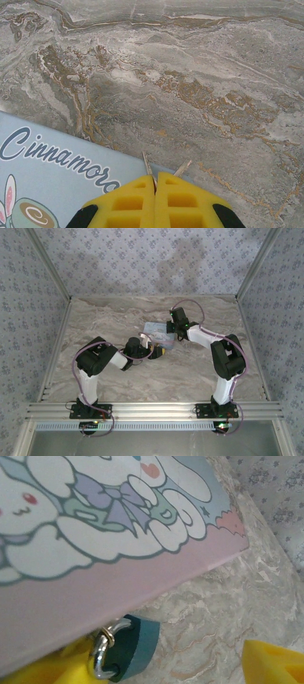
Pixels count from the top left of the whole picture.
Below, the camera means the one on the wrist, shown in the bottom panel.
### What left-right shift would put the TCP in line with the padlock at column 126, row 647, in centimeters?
1.9 cm left

